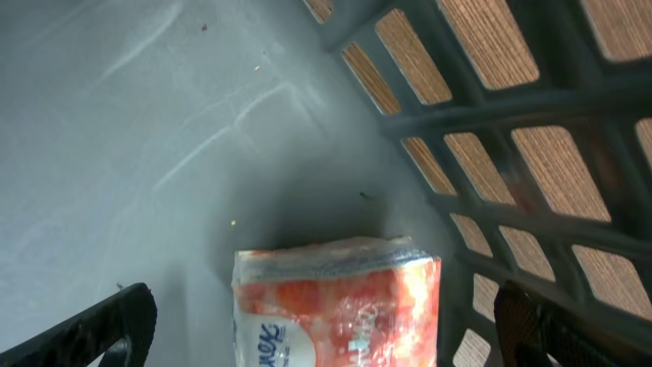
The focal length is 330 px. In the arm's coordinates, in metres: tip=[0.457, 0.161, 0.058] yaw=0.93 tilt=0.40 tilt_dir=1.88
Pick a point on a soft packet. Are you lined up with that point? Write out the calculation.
Soft packet: pixel (336, 300)
Going straight down, the gripper lands at: (319, 293)
Error right in the picture ≈ 0.005 m
Error up in the picture ≈ -0.002 m
Picture right, in the arm's axes = (cos(yaw), sin(yaw)) = (cos(0.93), sin(0.93)) = (0.598, 0.802)
Picture up, in the arm's axes = (-sin(yaw), cos(yaw)) = (-0.802, 0.598)
Move = error right * picture right + error up * picture up = 0.005 * (0.598, 0.802) + (-0.002) * (-0.802, 0.598) = (0.005, 0.003) m
Goal = tip + move = (0.457, 0.161) + (0.005, 0.003) = (0.462, 0.164) m
Length of the move = sqrt(0.005^2 + 0.003^2) = 0.006 m
Lined up (within 0.02 m)? 0.006 < 0.02, so yes
